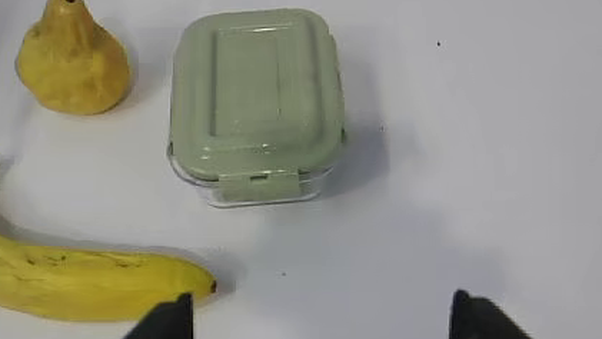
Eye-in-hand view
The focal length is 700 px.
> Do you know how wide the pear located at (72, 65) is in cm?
6.7 centimetres.
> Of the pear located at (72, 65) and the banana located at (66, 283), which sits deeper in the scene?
The pear.
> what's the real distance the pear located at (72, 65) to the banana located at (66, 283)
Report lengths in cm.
15.9 centimetres.
